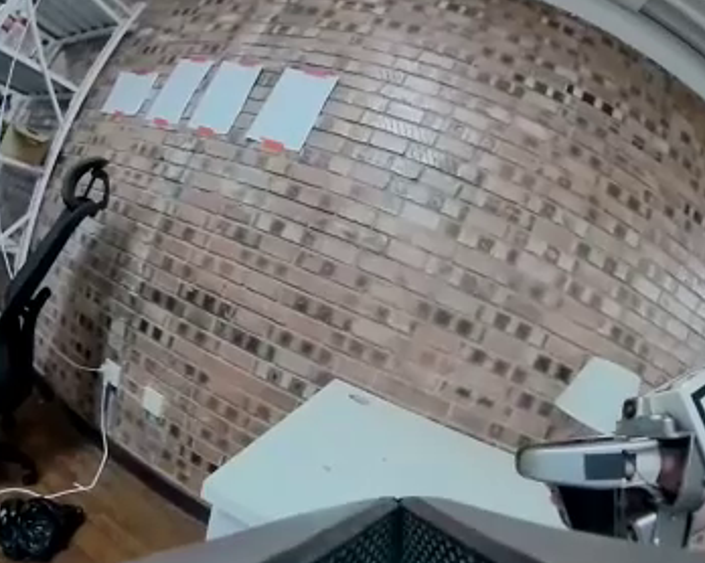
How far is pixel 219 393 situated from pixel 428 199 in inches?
35.57

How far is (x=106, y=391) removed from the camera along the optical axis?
1.04m

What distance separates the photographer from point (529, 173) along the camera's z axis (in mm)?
841

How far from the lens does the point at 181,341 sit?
1.00m

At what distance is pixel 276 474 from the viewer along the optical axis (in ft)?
1.11

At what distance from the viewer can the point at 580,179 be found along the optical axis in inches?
31.79

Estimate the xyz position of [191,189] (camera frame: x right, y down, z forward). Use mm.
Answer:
(-570, -340, 1055)

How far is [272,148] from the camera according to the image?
1008 mm

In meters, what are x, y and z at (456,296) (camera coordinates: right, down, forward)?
(0.294, 0.038, 0.838)

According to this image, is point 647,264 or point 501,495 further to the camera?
point 647,264

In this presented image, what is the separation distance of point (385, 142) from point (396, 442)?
0.85 m

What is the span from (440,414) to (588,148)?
38.25 inches

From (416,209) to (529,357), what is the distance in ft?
1.79

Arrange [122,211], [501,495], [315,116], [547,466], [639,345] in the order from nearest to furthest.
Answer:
[547,466] → [501,495] → [639,345] → [315,116] → [122,211]

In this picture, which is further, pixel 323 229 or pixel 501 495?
pixel 323 229

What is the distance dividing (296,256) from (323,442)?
59.9cm

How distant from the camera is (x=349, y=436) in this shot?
1.732 ft

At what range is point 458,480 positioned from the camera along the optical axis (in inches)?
18.99

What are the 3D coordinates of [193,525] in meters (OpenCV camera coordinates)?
(-0.634, 0.877, 0.869)

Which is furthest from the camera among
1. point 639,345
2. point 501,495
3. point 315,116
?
point 315,116

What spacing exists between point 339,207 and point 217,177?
457mm

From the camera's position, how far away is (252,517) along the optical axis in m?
0.26

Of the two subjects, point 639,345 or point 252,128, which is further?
point 252,128
